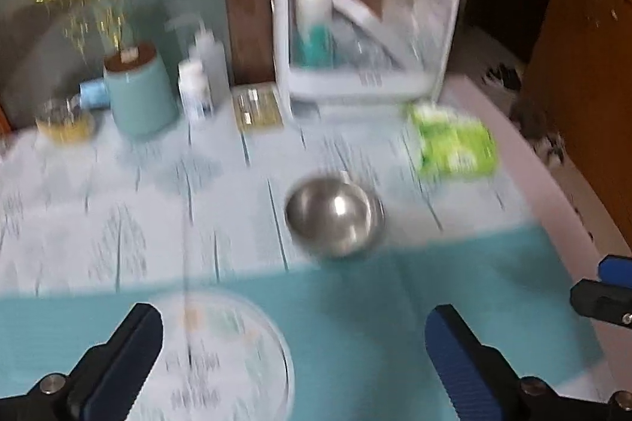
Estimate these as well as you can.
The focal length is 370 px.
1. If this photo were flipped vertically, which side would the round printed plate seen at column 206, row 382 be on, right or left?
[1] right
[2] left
[2]
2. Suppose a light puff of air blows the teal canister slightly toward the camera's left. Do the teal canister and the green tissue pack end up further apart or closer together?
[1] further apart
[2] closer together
[1]
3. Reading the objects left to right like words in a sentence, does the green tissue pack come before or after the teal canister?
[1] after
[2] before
[1]
